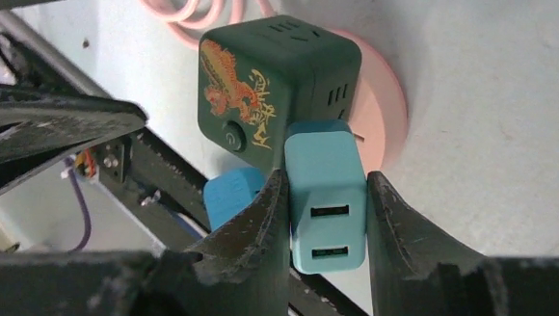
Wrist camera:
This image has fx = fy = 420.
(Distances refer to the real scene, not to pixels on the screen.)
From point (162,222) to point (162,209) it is 0.02 m.
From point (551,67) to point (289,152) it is 0.13 m.
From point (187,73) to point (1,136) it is 0.20 m.
